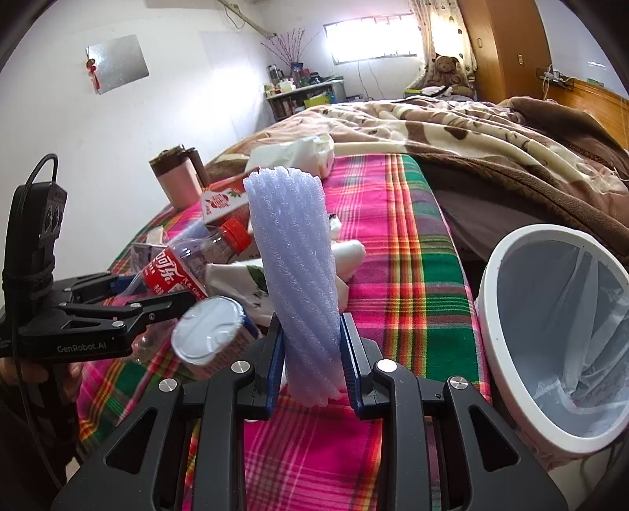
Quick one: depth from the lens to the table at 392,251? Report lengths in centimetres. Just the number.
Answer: 21
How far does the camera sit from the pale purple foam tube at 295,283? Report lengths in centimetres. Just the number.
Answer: 10
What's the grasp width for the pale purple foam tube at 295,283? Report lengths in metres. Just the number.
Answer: 0.03
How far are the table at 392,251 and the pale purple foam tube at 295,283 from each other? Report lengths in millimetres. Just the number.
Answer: 144
